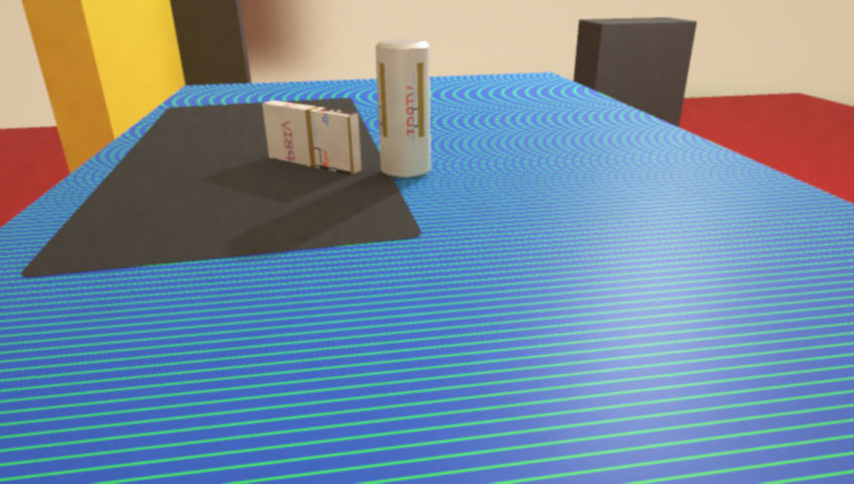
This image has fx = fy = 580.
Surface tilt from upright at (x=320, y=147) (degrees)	0
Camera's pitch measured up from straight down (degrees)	65
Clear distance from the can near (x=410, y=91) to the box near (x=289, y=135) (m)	0.022
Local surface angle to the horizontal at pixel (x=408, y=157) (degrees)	90
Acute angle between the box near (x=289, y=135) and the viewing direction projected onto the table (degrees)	56
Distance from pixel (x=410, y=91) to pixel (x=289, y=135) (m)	0.165
